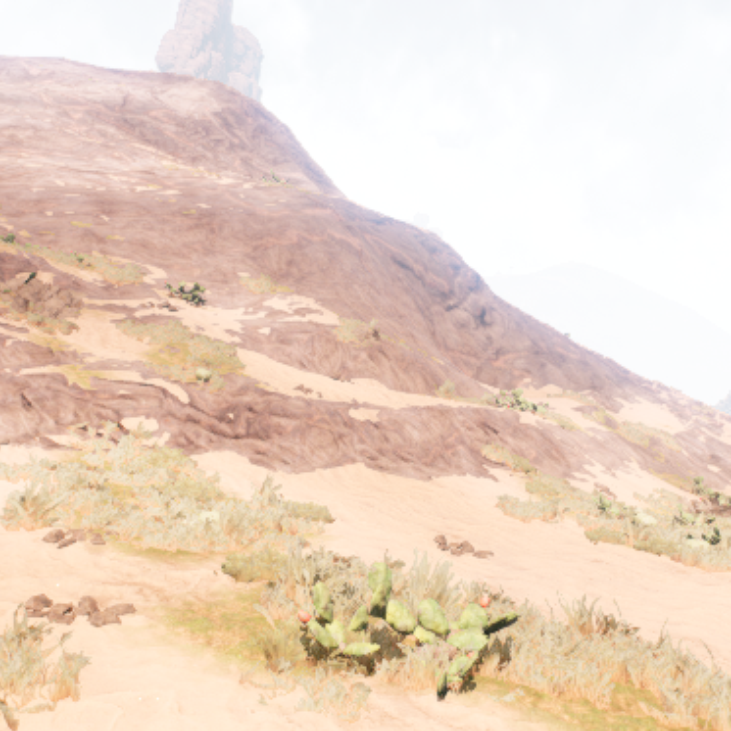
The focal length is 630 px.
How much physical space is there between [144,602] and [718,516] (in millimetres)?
11128

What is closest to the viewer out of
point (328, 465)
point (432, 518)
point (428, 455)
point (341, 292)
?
point (432, 518)

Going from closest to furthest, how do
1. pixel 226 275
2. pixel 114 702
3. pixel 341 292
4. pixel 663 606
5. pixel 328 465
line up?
pixel 114 702 < pixel 663 606 < pixel 328 465 < pixel 226 275 < pixel 341 292

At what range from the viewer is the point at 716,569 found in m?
6.79

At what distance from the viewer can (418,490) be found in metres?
9.34

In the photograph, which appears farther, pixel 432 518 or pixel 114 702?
pixel 432 518

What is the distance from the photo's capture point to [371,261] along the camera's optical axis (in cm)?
2227

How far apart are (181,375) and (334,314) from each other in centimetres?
684

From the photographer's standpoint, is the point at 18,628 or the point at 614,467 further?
the point at 614,467

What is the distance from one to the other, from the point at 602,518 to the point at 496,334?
59.9 feet

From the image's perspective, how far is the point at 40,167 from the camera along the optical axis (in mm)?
20919

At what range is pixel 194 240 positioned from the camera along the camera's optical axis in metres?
18.1

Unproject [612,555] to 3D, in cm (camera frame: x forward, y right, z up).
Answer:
(720, 290, -221)

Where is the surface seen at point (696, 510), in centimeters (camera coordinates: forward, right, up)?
(1210, 663, -287)

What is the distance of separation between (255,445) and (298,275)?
1022 cm

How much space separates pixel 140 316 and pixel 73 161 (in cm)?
1293

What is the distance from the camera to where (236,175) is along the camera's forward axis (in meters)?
30.8

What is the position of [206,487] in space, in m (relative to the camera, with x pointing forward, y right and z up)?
(6.85, -1.64, -1.26)

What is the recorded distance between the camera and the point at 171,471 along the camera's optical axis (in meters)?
7.80

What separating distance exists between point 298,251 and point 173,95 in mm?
23058

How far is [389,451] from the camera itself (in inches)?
408

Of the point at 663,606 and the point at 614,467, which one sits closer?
the point at 663,606

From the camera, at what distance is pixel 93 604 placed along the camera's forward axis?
12.1 feet
